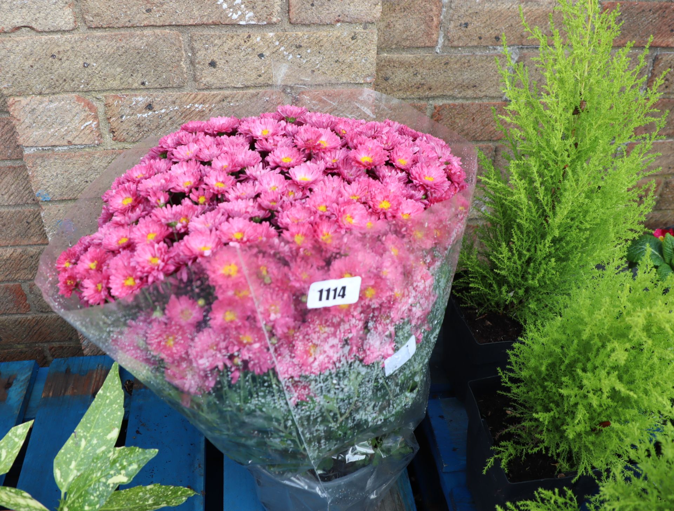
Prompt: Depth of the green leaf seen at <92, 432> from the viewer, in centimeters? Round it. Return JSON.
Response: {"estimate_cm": 62}

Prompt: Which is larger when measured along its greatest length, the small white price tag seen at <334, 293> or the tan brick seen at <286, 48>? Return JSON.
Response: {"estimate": "tan brick"}

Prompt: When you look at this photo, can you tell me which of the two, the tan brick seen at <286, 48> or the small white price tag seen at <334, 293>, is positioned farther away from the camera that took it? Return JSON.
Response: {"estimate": "tan brick"}

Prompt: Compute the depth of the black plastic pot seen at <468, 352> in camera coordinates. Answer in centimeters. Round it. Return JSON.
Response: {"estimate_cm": 78}

